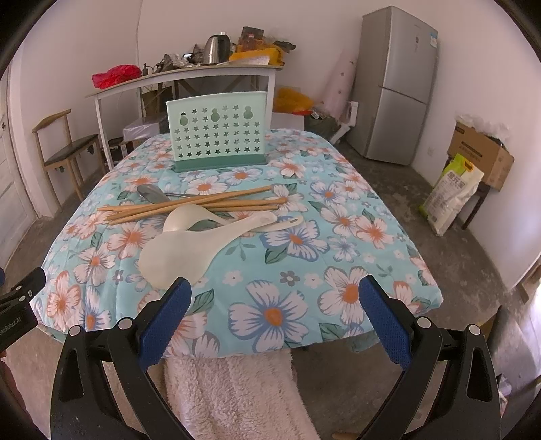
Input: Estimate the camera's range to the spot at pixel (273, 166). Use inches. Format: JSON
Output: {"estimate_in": 14.5}
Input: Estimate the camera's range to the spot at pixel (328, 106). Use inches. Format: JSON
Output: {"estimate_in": 72.5}
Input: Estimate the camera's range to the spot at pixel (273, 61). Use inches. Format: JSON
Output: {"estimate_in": 29.5}
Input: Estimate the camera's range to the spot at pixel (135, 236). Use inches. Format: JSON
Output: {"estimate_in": 8.2}
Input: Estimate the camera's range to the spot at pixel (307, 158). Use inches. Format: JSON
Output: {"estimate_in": 16.8}
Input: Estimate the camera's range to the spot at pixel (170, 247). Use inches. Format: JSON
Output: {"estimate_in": 7.7}
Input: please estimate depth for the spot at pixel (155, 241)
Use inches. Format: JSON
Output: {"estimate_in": 7.5}
